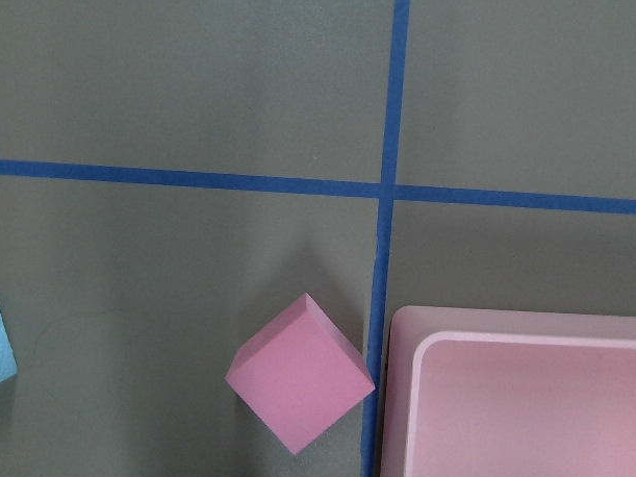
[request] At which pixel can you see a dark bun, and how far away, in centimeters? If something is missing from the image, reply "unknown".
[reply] unknown
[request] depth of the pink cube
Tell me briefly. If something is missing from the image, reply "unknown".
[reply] Somewhere near 26.7 centimetres.
